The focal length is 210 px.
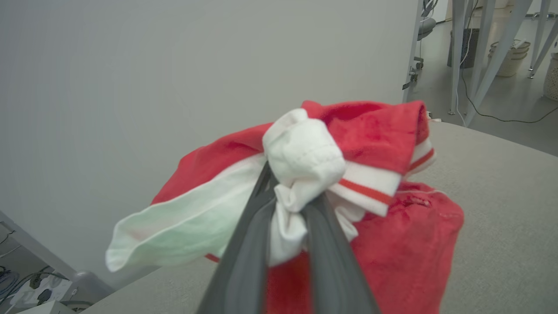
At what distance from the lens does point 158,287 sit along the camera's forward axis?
1.059 feet

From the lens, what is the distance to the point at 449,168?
46.3cm

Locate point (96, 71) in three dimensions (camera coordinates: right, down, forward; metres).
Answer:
(-0.312, -0.134, 0.351)

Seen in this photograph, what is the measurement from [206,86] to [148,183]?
0.894 feet

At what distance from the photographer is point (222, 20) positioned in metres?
0.42

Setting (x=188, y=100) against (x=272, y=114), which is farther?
(x=272, y=114)

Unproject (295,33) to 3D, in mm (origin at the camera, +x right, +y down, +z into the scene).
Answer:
(41, -278, 500)

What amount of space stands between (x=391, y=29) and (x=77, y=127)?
0.81 meters

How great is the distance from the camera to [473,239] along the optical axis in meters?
0.32

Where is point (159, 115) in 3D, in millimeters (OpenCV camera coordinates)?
(-254, -75, 451)

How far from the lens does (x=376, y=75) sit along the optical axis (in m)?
0.68

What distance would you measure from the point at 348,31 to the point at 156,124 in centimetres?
53.4

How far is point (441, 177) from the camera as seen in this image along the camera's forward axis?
0.44 m

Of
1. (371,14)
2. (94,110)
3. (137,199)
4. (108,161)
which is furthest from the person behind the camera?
(371,14)

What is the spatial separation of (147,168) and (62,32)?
0.29m

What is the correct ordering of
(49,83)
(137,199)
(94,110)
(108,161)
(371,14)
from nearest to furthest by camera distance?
(49,83) < (94,110) < (108,161) < (137,199) < (371,14)

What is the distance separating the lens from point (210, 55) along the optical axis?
1.448 feet

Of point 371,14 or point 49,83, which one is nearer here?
point 49,83

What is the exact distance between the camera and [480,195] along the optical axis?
38.9cm

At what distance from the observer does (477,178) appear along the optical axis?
0.43m

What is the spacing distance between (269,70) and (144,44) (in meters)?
0.26

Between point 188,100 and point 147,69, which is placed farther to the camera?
point 188,100

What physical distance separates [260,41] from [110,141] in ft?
1.24
